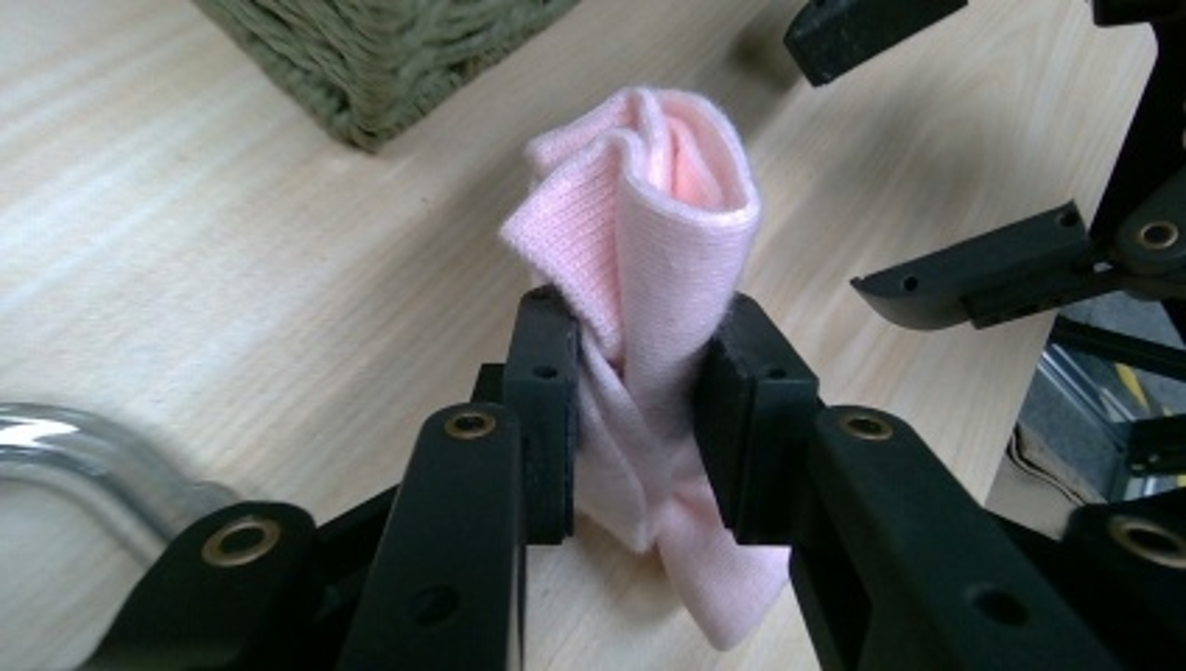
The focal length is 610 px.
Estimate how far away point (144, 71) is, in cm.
12.3
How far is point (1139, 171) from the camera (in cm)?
10.4
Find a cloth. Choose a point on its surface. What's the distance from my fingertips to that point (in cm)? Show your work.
Where the fingertips would meet: pixel (646, 346), depth ≈ 11.2 cm
Cloth: pixel (630, 227), depth ≈ 8.5 cm
Ahead = object depth - fingertip depth = 8.5 - 11.2 = -2.7 cm
Right of the fingertips ≈ -0.5 cm
Down from the fingertips ≈ -1.7 cm
Straight-line distance = √(ahead² + right² + down²) = √((-2.7)² + (-0.5)² + (-1.7)²) = 3.2 cm
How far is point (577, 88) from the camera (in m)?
0.16
